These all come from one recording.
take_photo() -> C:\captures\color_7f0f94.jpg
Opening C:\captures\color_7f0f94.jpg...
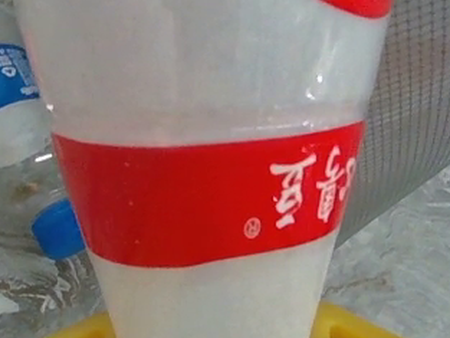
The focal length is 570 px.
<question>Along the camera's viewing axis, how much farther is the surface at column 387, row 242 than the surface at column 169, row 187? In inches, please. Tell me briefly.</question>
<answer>13.4 inches more distance.</answer>
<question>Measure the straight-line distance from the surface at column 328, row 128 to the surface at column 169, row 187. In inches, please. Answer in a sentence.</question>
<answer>The distance is about 0.8 inches.</answer>
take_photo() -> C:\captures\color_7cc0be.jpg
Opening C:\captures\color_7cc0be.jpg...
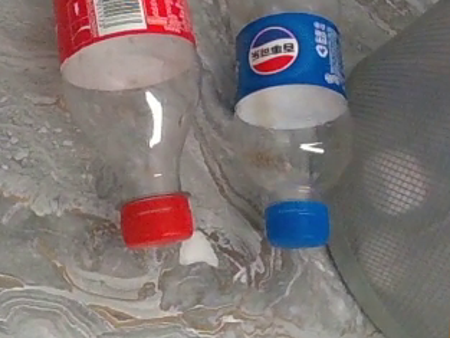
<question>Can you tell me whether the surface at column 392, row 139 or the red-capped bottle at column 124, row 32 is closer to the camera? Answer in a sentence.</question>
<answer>It looks like the red-capped bottle at column 124, row 32 is nearer.</answer>
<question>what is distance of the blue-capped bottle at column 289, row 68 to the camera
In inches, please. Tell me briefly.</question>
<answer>Approximately 10.9 inches.</answer>
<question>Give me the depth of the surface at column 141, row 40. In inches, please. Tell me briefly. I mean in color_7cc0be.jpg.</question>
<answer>Maybe 9.1 inches.</answer>
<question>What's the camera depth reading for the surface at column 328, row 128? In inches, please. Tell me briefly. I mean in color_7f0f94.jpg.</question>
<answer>Depth: 2.5 inches.</answer>
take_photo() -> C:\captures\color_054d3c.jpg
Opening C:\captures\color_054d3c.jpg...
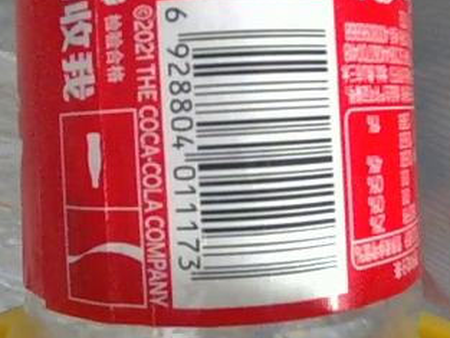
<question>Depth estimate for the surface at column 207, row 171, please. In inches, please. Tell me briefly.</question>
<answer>Looks like 2.4 inches.</answer>
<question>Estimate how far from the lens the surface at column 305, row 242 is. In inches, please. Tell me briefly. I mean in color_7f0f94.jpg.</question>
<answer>Depth: 2.6 inches.</answer>
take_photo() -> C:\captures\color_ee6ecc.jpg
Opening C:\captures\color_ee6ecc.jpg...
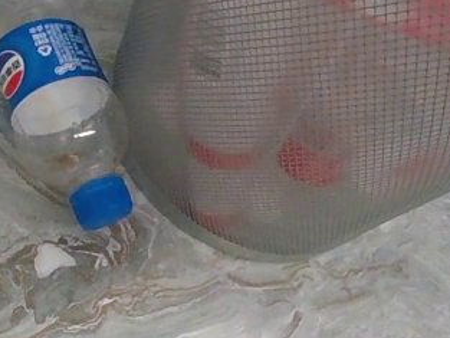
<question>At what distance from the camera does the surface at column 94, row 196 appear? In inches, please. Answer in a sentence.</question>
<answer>It's about 11.4 inches away.</answer>
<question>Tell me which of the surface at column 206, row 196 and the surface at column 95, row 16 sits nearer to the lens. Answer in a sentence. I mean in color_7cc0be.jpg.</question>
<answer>It's the surface at column 95, row 16.</answer>
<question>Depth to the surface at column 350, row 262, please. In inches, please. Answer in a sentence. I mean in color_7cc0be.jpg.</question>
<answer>Its depth is about 12.3 inches.</answer>
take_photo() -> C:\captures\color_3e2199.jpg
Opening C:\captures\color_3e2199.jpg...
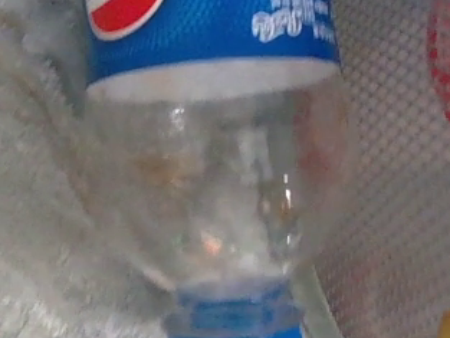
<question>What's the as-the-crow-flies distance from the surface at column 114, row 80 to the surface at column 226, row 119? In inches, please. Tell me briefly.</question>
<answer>0.9 inches</answer>
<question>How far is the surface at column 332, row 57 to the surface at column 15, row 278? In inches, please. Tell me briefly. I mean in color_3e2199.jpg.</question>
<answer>Just about 3.5 inches.</answer>
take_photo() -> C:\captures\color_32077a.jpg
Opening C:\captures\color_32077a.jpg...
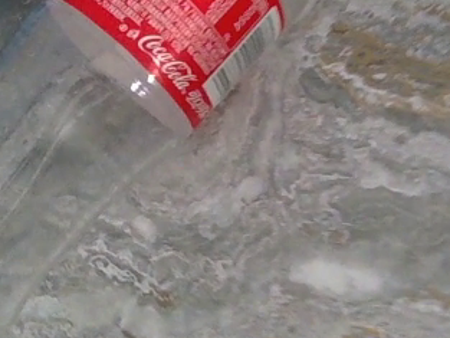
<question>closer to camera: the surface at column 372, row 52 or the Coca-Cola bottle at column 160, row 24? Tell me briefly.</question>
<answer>the Coca-Cola bottle at column 160, row 24</answer>
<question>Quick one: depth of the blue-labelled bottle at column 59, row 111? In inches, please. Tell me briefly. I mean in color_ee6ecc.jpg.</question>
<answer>About 11.9 inches from the camera.</answer>
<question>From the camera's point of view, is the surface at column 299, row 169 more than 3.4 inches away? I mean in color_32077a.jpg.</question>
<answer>yes</answer>
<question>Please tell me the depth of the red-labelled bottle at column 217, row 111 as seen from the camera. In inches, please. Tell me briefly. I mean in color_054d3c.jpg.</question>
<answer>Maybe 2.4 inches.</answer>
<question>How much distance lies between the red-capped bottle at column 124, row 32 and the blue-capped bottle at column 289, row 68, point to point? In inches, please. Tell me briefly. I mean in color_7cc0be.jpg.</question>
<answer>roughly 3.5 inches</answer>
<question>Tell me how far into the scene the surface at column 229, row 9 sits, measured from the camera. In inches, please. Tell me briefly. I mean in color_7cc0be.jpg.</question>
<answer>Maybe 13.4 inches.</answer>
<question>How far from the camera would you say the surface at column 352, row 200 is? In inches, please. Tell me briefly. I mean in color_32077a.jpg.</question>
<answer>About 8.3 inches.</answer>
